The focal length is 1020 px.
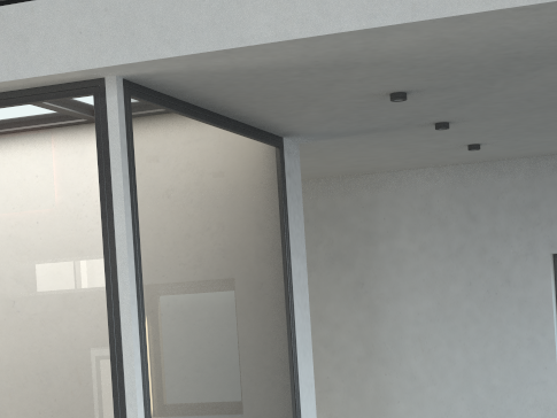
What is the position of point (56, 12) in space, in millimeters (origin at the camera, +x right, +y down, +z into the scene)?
(-857, -762, 4169)

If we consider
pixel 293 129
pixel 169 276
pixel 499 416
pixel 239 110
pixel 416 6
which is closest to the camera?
pixel 416 6

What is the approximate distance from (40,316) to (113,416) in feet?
1.71

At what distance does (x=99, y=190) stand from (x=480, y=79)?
1753 millimetres

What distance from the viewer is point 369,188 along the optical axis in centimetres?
771

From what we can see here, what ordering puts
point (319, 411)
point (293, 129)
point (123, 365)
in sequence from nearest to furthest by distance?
point (123, 365) → point (293, 129) → point (319, 411)

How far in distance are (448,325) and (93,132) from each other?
3.91 m

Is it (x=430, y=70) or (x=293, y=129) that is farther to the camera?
(x=293, y=129)

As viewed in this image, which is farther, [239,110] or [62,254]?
[239,110]

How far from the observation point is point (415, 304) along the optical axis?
7519 millimetres

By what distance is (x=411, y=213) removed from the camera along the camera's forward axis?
758cm

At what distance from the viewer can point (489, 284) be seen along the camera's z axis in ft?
24.0

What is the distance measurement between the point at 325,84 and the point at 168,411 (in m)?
1.58

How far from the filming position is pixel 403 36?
3.80m

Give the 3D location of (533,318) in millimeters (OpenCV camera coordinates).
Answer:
(1835, 785, 7181)

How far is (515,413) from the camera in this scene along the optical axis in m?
7.18

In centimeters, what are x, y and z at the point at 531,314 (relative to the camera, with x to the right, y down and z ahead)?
(182, 75, 719)

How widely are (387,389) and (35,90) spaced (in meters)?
4.10

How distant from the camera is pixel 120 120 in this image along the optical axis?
4220 millimetres

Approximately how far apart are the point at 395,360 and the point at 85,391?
376 centimetres

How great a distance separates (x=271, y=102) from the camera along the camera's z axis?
16.1ft

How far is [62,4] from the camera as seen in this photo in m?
4.16

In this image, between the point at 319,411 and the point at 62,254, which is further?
the point at 319,411
